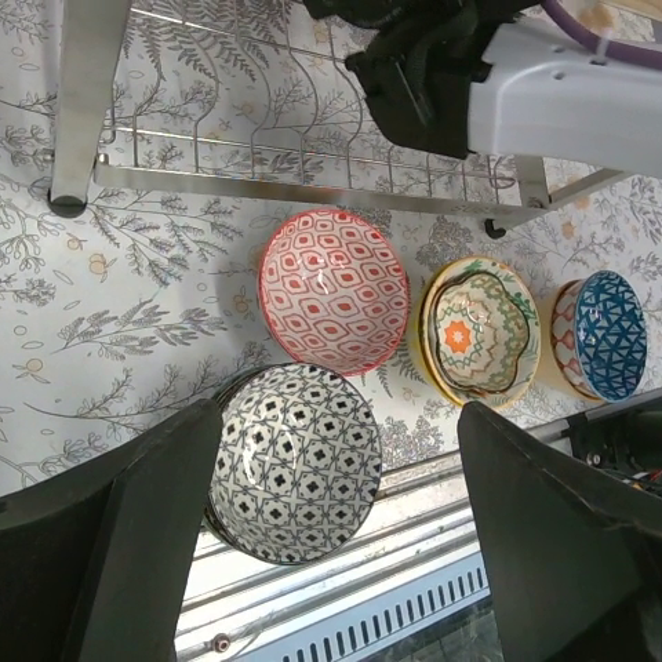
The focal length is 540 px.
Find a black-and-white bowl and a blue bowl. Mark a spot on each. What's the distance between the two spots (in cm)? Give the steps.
Black-and-white bowl: at (297, 476), depth ≈ 35.6 cm
Blue bowl: at (610, 323), depth ≈ 51.3 cm
Offset in the image plane ≈ 30.4 cm
Depth offset = 51.3 − 35.6 = 15.7 cm
Total distance = √(offset in the image plane² + depth offset²) = √(30.4² + 15.7²) = 34.2 cm
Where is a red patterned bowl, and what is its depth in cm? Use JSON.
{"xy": [334, 283], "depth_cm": 42.0}
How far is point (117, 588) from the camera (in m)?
0.081
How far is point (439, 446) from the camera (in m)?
0.465
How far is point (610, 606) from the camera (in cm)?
6.4
